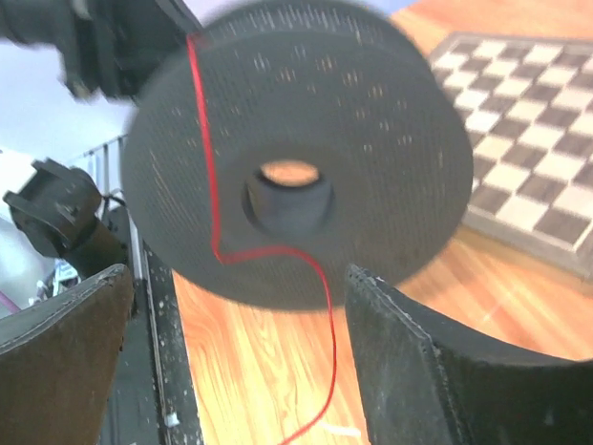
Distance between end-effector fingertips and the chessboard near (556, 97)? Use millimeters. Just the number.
437

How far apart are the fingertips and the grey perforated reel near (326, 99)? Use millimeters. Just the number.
97

